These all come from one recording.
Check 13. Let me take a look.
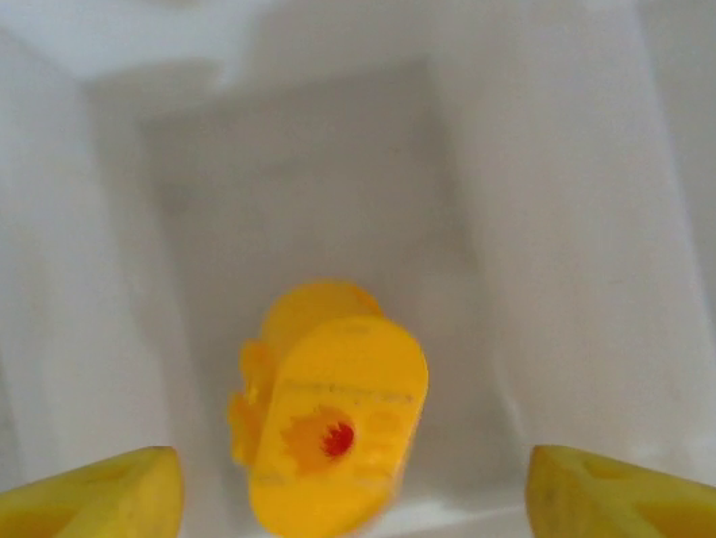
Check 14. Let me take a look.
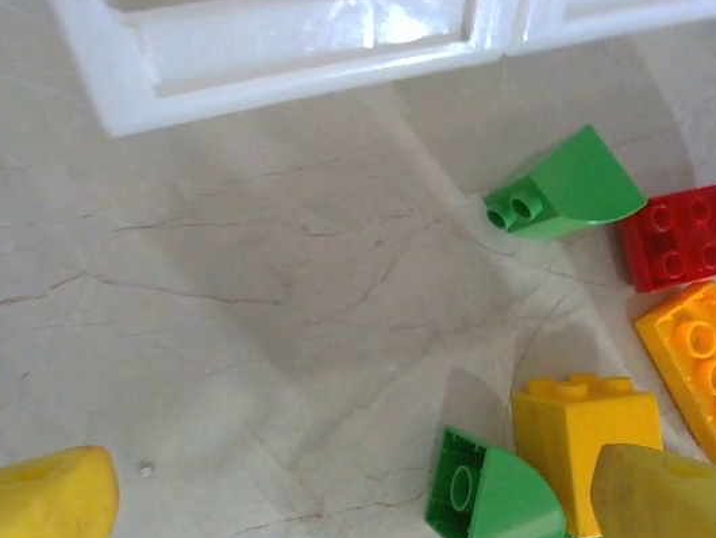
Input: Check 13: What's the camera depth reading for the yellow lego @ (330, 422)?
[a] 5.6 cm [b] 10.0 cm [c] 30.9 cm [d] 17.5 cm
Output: b
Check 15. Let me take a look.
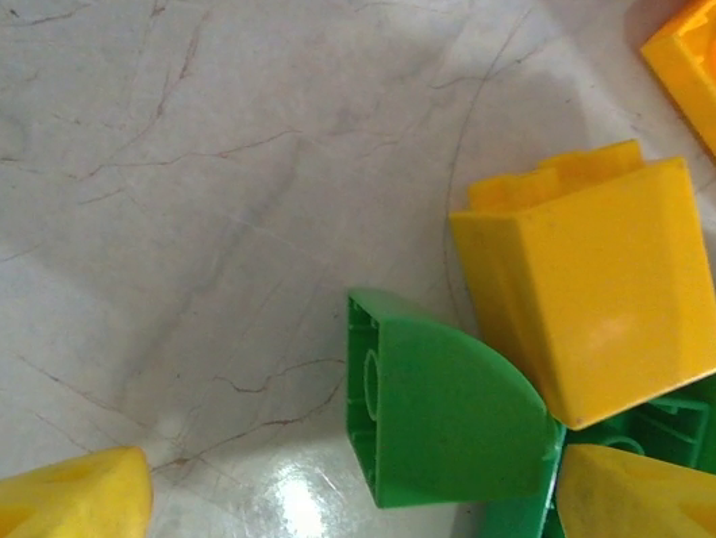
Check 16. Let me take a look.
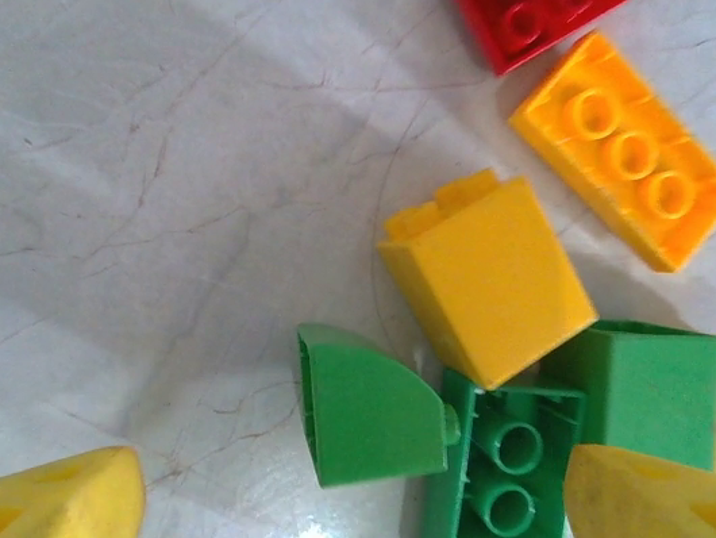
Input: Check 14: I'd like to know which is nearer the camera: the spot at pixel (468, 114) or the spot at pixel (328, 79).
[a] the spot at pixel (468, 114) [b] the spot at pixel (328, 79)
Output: b
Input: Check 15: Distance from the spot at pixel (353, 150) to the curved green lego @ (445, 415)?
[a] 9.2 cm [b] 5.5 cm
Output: b
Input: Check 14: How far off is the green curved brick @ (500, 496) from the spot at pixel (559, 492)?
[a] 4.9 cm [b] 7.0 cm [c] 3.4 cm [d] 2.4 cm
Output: d
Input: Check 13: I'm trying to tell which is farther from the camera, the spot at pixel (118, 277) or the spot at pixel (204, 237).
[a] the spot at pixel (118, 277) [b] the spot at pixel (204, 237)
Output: b
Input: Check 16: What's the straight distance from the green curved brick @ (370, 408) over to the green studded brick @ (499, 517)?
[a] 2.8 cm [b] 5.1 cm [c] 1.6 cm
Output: b
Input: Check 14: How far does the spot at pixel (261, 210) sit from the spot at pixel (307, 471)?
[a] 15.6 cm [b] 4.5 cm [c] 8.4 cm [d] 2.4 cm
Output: c
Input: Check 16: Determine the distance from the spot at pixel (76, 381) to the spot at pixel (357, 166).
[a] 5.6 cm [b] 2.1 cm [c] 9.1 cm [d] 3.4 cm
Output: c
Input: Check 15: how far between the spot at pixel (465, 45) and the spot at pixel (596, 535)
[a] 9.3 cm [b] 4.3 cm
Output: a
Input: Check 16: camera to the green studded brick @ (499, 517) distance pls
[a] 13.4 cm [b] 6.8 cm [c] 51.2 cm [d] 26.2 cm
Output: a
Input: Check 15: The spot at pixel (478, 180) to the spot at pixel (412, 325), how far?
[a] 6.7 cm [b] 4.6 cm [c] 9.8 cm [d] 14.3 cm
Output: b
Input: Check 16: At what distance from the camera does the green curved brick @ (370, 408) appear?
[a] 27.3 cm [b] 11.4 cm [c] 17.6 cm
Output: b
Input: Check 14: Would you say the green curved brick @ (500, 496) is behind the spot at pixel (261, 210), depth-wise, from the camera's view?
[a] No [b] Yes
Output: a
